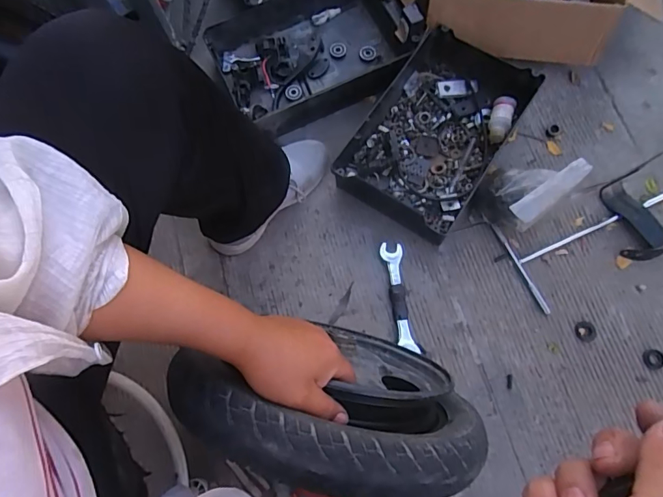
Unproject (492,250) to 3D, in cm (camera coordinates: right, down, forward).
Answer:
(26.8, 0.3, 75.8)

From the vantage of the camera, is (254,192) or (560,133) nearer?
(254,192)

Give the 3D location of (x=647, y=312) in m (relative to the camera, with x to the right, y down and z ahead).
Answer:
(0.502, 0.102, 0.728)

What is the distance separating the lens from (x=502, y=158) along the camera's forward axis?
0.796 metres

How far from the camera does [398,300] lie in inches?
28.57

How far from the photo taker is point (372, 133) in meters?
0.799

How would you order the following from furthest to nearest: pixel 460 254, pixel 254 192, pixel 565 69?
pixel 565 69 → pixel 460 254 → pixel 254 192

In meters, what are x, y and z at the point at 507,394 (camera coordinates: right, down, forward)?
(0.265, 0.220, 0.689)

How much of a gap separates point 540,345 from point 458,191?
0.278 meters

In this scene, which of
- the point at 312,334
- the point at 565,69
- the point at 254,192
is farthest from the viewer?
the point at 565,69

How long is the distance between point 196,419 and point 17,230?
8.35 inches

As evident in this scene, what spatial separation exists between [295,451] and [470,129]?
0.649 metres

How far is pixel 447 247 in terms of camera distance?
765mm

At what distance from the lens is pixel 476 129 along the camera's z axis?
81.0 centimetres

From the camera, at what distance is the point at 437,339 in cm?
72.1

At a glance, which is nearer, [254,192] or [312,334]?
[312,334]

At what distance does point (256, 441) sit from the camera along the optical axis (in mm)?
359

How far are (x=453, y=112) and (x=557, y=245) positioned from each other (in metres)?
0.293

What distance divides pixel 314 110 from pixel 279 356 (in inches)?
21.76

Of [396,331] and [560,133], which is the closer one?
[396,331]

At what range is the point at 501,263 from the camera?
29.59 inches

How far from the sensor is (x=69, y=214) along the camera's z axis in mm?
302

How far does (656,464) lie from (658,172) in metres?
0.771
